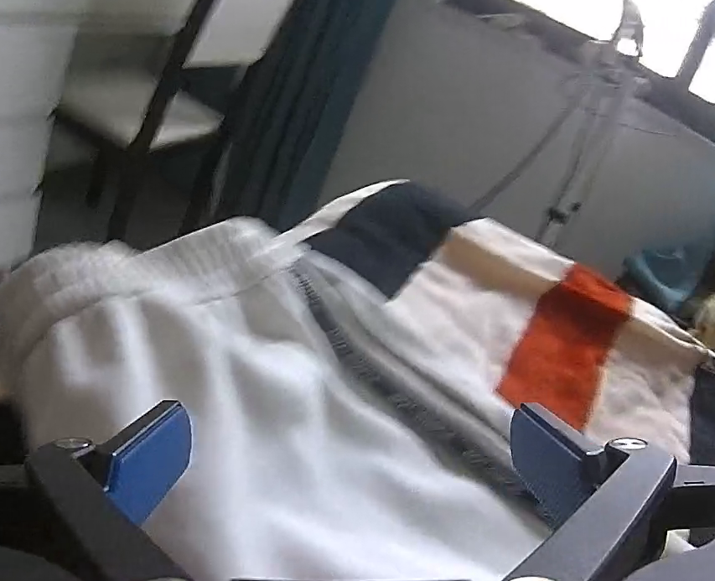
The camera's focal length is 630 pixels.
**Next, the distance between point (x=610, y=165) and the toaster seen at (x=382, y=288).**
No toaster in view, so I can't say.

**Can you see the chair? Reply YES or NO.**
YES

